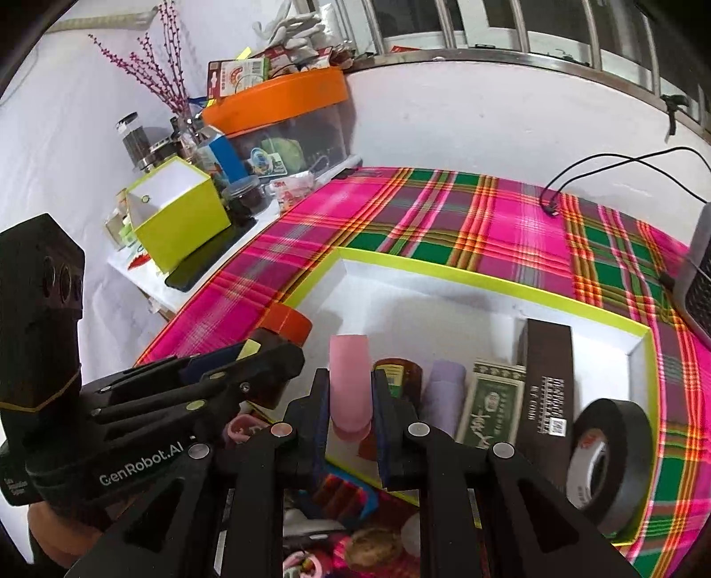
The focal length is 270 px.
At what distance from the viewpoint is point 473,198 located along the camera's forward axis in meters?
0.322

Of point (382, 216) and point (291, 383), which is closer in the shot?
point (291, 383)

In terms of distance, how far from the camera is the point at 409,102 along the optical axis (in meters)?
0.423

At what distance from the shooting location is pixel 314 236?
1.081ft

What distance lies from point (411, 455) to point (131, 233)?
87.4 cm

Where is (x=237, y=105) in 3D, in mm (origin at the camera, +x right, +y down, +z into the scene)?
(-203, -351, 356)

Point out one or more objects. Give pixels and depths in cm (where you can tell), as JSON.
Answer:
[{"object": "lilac tube", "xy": [442, 391], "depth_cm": 13.8}, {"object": "orange-lidded bin", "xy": [285, 102], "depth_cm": 34.1}, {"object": "green box", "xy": [489, 409], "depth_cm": 11.7}, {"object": "yellow-green box", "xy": [178, 214], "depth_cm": 32.9}, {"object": "black tape roll", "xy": [609, 463]}, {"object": "dark box", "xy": [545, 378], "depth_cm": 12.3}]

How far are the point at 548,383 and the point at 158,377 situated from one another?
0.220 meters

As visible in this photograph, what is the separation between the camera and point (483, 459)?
0.065 meters

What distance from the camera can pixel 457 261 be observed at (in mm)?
244

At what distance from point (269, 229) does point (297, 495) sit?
0.343 m

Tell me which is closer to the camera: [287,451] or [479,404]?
[287,451]

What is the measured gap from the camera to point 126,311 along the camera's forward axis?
29.31 inches

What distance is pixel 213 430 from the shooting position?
74mm

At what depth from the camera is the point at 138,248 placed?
1.769 feet

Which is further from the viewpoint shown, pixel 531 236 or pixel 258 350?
pixel 531 236

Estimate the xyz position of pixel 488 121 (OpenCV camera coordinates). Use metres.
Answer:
(0.248, -0.337, 0.374)

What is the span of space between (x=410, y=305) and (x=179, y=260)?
366 millimetres
